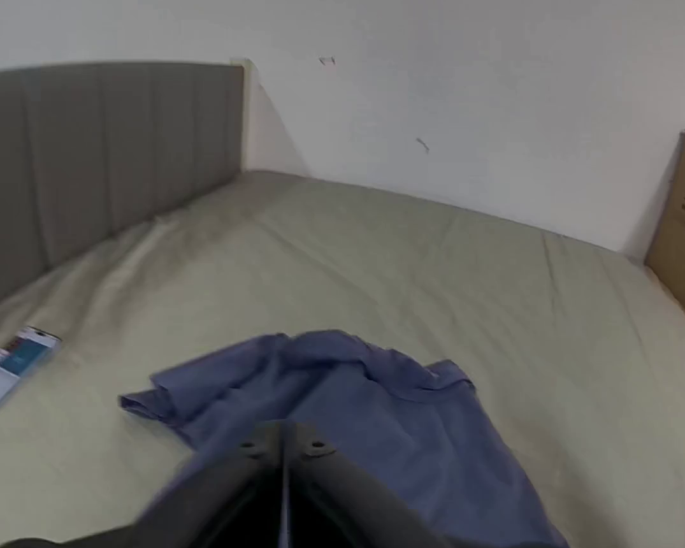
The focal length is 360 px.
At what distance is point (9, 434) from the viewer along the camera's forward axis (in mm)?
231

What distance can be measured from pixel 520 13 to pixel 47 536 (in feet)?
4.69

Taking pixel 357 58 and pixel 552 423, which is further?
pixel 357 58

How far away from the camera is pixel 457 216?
1019 mm

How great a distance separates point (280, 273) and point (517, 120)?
89.4 cm

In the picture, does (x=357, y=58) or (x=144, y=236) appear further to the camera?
(x=357, y=58)

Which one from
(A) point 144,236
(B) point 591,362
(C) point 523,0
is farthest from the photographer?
(C) point 523,0

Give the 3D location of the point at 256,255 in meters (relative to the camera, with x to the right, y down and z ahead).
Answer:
(-0.156, -0.034, 0.644)

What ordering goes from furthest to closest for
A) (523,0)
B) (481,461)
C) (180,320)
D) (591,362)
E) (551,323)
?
1. (523,0)
2. (551,323)
3. (591,362)
4. (180,320)
5. (481,461)

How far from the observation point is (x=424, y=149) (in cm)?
108.8

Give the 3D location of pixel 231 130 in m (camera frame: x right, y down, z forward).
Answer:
(-0.332, -0.444, 1.020)

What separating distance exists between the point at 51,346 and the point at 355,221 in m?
0.68

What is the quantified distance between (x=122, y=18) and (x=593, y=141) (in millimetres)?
1766

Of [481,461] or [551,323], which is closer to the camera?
[481,461]

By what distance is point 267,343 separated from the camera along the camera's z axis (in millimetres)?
416

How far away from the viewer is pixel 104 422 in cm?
28.8

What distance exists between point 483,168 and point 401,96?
0.34 metres

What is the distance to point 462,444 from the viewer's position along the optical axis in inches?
13.74

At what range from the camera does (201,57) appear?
1.06 meters

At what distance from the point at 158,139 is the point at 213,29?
2.068 ft

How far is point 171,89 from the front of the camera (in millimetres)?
686

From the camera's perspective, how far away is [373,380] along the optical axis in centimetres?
36.4

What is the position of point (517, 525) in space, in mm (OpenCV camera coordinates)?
(173, 232, 264)
